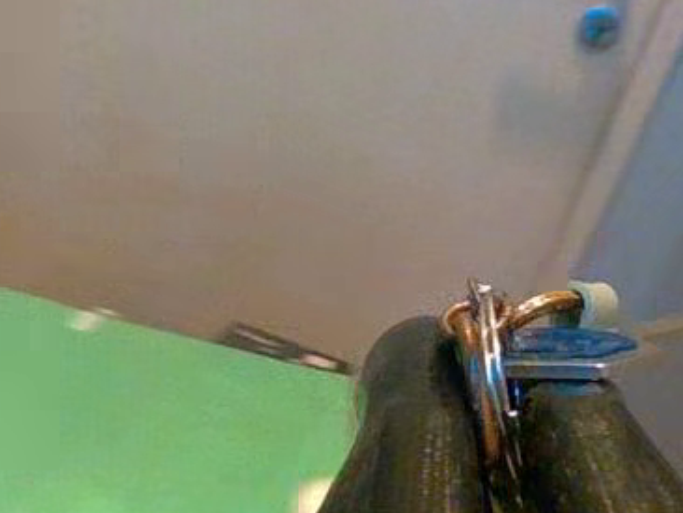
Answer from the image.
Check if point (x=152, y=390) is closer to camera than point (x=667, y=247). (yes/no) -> yes
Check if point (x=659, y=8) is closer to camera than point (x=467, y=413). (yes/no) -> no
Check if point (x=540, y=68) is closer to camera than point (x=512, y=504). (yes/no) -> no
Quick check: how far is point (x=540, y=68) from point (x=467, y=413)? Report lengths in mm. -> 902
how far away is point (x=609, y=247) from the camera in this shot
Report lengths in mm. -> 948
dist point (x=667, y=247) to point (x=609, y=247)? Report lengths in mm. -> 73
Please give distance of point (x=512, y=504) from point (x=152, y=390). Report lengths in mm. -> 578
